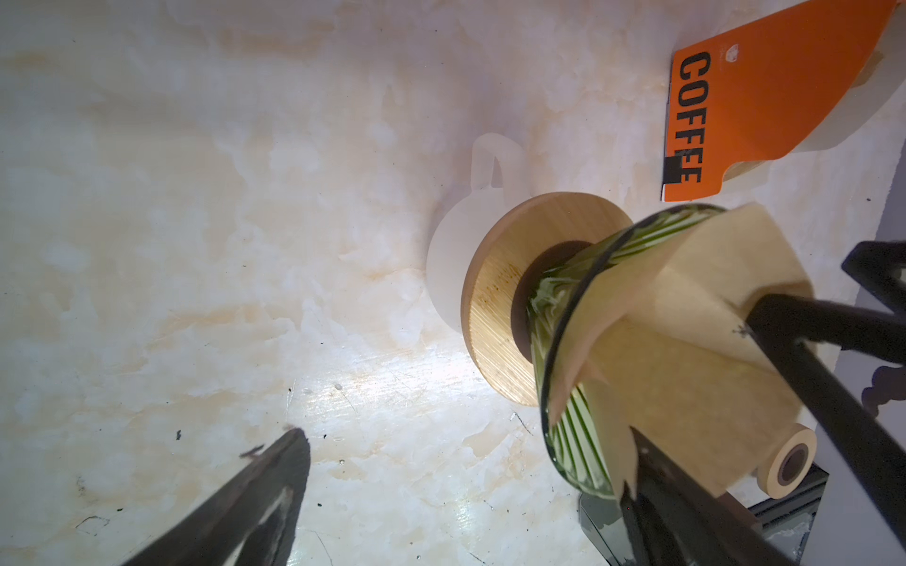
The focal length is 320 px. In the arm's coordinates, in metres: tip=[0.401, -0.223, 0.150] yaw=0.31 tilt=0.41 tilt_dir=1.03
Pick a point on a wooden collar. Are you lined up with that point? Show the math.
Wooden collar: pixel (494, 303)
Where the gripper would land: (393, 306)
Gap right in the image ≈ 0.032 m
Gap up in the image ≈ 0.029 m
Image right, in the arm's axes = (cos(yaw), sin(yaw)) = (cos(0.31), sin(0.31)) = (0.952, 0.305)
Image up, in the arm's axes = (-sin(yaw), cos(yaw)) = (-0.305, 0.952)
Move = gap right * image right + gap up * image up = 0.032 * (0.952, 0.305) + 0.029 * (-0.305, 0.952) = (0.022, 0.037) m
Target = tip + move = (0.401, -0.223) + (0.022, 0.037) = (0.423, -0.186) m
Distance to move = sqrt(0.022^2 + 0.037^2) = 0.043 m
Lined up (within 0.02 m)? 0.043 >= 0.02, so no
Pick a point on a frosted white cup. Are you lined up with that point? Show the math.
Frosted white cup: pixel (446, 255)
Where the gripper would land: (393, 306)
Gap right in the image ≈ 0.040 m
Gap up in the image ≈ 0.033 m
Image right, in the arm's axes = (cos(yaw), sin(yaw)) = (cos(0.31), sin(0.31)) = (0.952, 0.305)
Image up, in the arm's axes = (-sin(yaw), cos(yaw)) = (-0.305, 0.952)
Move = gap right * image right + gap up * image up = 0.040 * (0.952, 0.305) + 0.033 * (-0.305, 0.952) = (0.028, 0.044) m
Target = tip + move = (0.401, -0.223) + (0.028, 0.044) = (0.429, -0.179) m
Distance to move = sqrt(0.028^2 + 0.044^2) = 0.052 m
Lined up (within 0.02 m)? 0.052 >= 0.02, so no
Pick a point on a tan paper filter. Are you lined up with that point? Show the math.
Tan paper filter: pixel (687, 343)
Where the gripper would land: (393, 306)
Gap right in the image ≈ 0.103 m
Gap up in the image ≈ 0.015 m (as if seen from straight overhead; perspective puts the point's pixel below the landing spot)
Image right, in the arm's axes = (cos(yaw), sin(yaw)) = (cos(0.31), sin(0.31)) = (0.952, 0.305)
Image up, in the arm's axes = (-sin(yaw), cos(yaw)) = (-0.305, 0.952)
Move = gap right * image right + gap up * image up = 0.103 * (0.952, 0.305) + 0.015 * (-0.305, 0.952) = (0.093, 0.046) m
Target = tip + move = (0.401, -0.223) + (0.093, 0.046) = (0.494, -0.177) m
Distance to move = sqrt(0.093^2 + 0.046^2) = 0.104 m
Lined up (within 0.02 m)? 0.104 >= 0.02, so no
